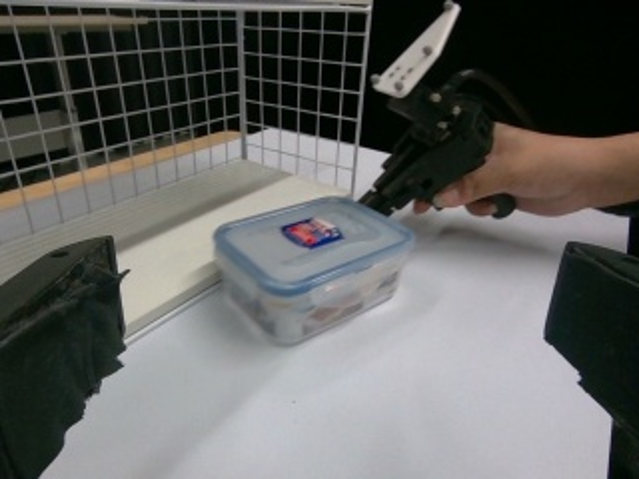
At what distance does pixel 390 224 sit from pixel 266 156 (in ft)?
0.88

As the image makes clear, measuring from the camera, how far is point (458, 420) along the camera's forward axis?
0.771ft

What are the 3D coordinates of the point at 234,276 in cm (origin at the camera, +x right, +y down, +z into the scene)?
(-5.5, 2.4, 27.7)

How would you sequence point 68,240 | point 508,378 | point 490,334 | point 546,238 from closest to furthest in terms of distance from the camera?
point 508,378, point 490,334, point 68,240, point 546,238

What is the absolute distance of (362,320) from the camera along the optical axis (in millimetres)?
304

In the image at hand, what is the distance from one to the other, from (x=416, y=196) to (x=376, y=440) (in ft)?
0.63

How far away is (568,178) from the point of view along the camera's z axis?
35.6 cm

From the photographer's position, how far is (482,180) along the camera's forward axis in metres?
0.35

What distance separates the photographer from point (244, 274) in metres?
0.26

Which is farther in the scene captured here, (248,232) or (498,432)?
(248,232)

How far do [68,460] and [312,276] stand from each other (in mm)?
153

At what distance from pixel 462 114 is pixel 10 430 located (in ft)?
1.08

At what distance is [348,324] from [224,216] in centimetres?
16.5

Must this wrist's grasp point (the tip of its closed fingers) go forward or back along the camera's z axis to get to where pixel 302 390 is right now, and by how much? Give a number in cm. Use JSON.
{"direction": "forward", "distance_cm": 13.2}

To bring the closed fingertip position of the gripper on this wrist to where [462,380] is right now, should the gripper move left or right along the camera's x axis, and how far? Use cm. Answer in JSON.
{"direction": "right", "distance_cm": 8.1}

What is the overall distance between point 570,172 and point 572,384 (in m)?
0.17

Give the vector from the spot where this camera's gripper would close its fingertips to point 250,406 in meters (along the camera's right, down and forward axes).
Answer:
(-0.040, 0.083, 0.119)

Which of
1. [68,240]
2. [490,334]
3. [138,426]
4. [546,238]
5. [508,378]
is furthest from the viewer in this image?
[546,238]

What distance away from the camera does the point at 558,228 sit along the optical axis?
45.0 centimetres

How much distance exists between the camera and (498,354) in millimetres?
283

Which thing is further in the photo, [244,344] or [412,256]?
[412,256]

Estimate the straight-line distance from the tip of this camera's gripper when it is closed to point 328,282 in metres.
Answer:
0.14

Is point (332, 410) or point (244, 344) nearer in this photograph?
point (332, 410)

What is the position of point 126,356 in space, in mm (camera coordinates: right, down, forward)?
(-118, 71, 257)

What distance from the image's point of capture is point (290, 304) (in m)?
0.25

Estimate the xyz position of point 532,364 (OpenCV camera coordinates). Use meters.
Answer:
(0.132, 0.078, 0.276)

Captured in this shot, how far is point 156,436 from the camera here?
21.2cm
